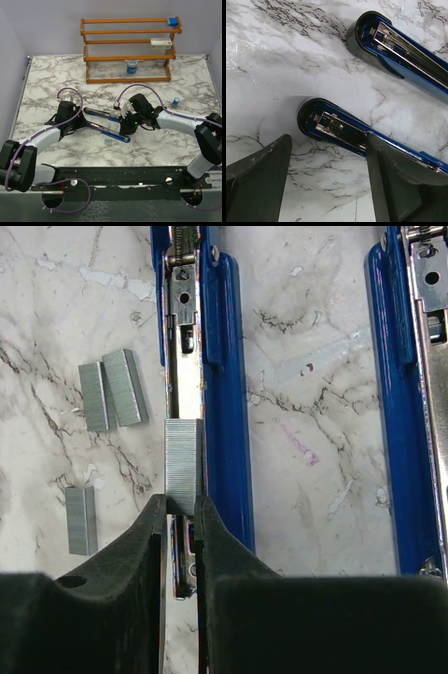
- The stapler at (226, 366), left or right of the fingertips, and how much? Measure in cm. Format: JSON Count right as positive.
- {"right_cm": 1.6}
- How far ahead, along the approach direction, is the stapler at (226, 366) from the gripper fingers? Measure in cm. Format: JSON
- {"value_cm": 5.5}
